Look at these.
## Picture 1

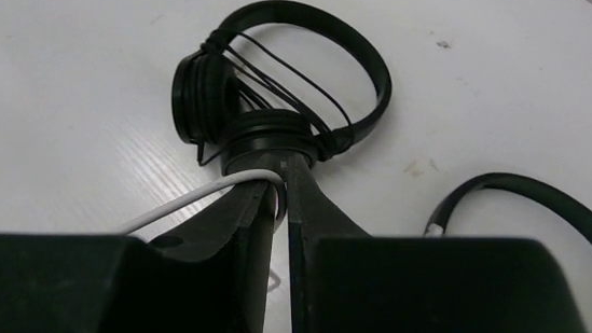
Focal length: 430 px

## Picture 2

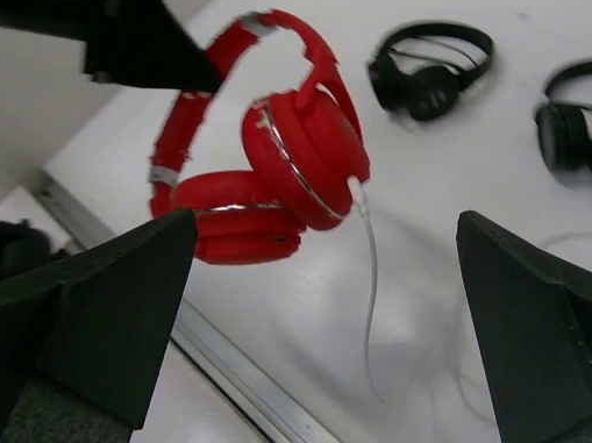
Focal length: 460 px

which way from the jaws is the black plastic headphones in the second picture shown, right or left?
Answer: right
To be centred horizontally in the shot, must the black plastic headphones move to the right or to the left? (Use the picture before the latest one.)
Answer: right
